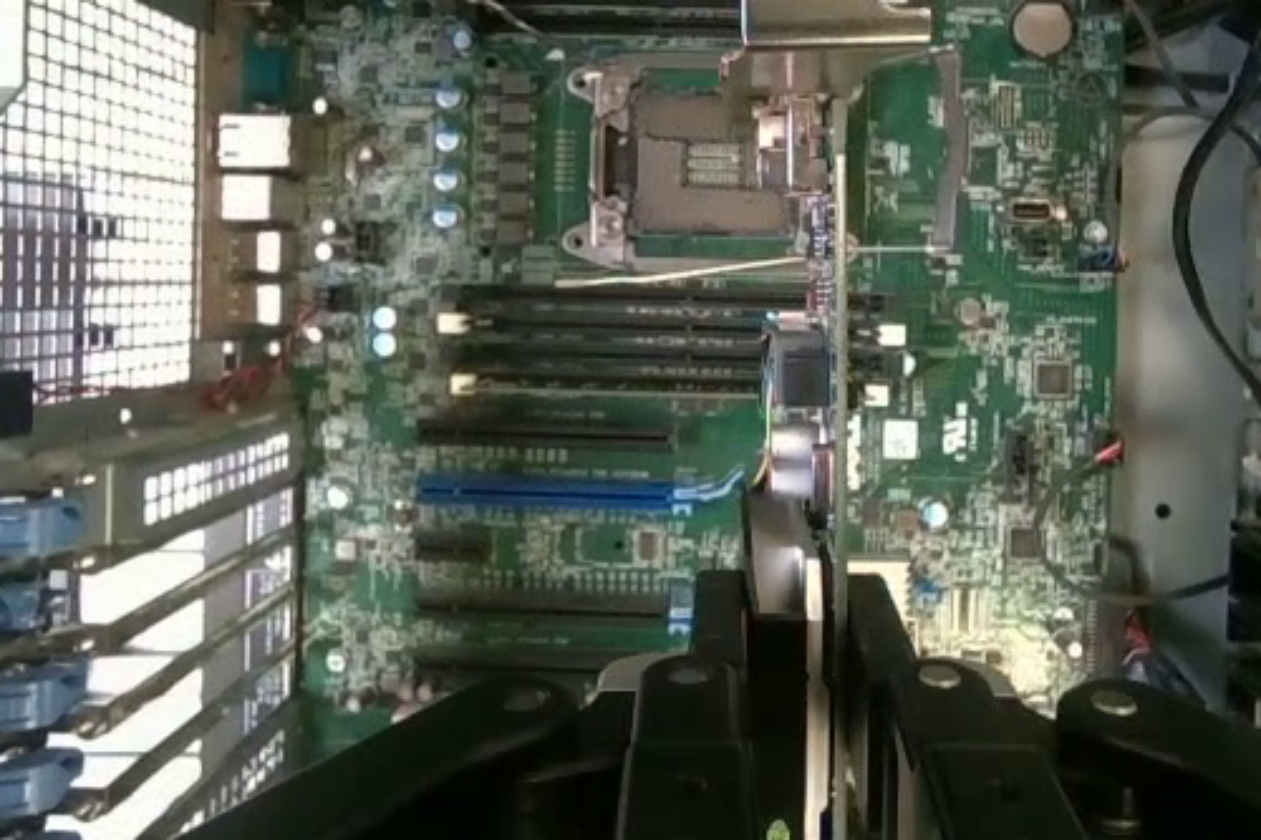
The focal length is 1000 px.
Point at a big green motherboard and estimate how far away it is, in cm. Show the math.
Pixel: (530, 389)
Edge pixels: (309, 329), (1113, 294)
Size in the image = √((1113 - 309)² + (329 - 294)²) = 805 px
Actual size ≈ 28.0 cm
Distance = focal length · actual size / size in the image = 1000 · 28.0 / 805 = 34.8 cm
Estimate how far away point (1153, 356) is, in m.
0.35
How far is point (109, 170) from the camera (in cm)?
26.8
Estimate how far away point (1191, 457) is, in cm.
35.7
